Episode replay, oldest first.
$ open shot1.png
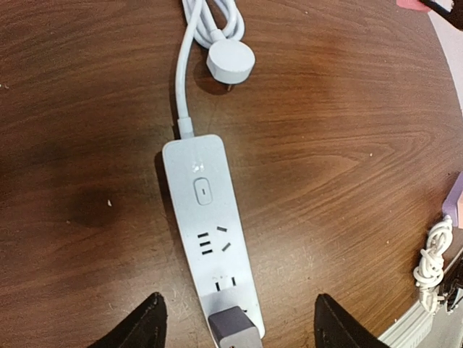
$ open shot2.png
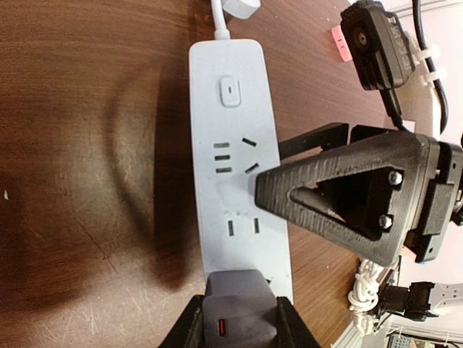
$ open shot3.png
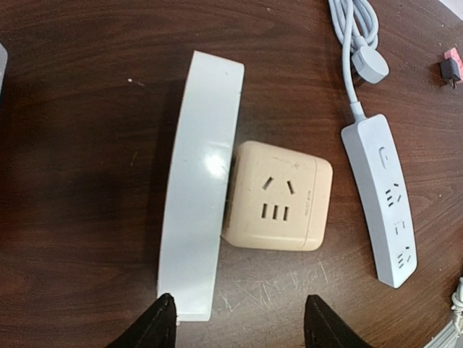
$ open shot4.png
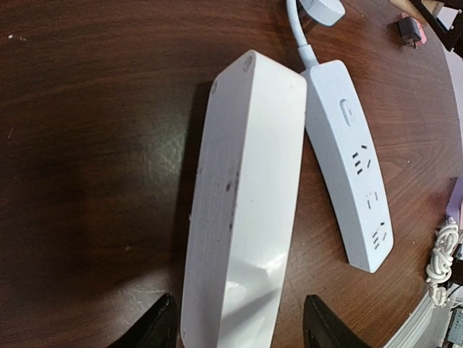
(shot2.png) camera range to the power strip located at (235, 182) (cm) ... 11.8
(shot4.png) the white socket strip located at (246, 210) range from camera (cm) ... 9.0
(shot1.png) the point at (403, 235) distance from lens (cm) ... 29.1
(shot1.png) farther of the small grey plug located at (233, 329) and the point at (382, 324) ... point at (382, 324)
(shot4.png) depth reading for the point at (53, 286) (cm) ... 9.6
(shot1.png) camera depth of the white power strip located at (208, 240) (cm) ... 16.6
